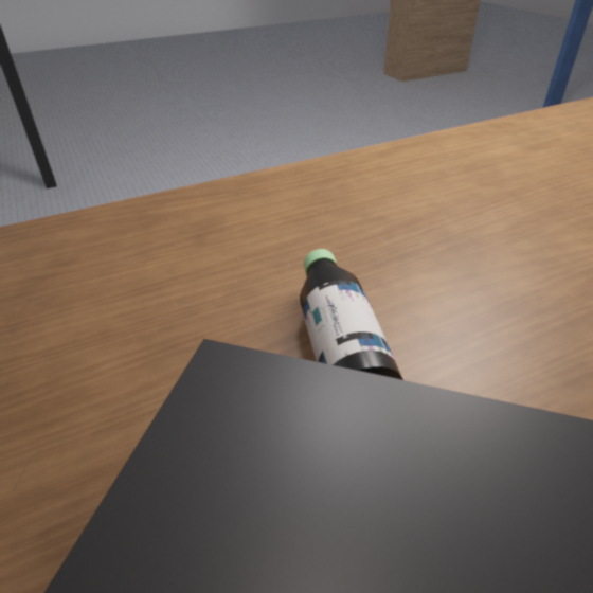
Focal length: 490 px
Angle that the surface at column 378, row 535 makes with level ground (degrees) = 0
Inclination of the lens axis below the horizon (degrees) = 39
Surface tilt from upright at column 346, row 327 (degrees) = 79
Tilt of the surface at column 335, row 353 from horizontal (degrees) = 41
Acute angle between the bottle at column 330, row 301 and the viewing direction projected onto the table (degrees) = 9
